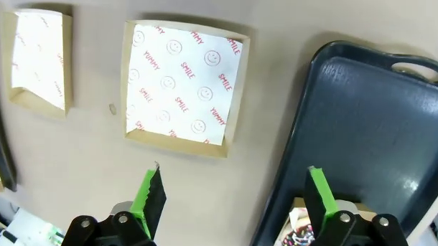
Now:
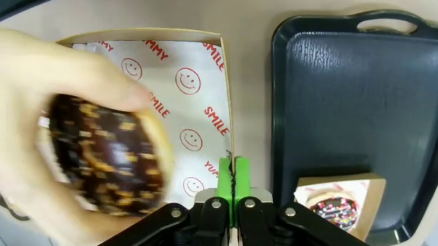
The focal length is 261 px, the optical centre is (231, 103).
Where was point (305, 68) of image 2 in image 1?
[333, 92]
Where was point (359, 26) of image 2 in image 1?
[393, 66]
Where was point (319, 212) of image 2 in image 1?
[308, 232]
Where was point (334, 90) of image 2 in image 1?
[352, 119]
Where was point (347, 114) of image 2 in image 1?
[358, 144]
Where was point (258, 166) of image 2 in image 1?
[257, 177]
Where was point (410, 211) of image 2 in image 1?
hidden
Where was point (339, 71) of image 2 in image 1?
[363, 102]
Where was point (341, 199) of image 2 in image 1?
hidden
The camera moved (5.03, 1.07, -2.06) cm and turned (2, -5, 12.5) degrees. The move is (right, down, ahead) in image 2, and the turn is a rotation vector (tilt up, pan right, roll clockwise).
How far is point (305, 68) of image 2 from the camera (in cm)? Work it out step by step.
In image 1: (333, 92)
Lens distortion: too large to triangulate
Depth by eye ≈ 29.8 cm
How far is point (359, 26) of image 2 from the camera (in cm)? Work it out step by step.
In image 1: (393, 66)
Lens distortion: too large to triangulate
Depth by eye ≈ 27.4 cm
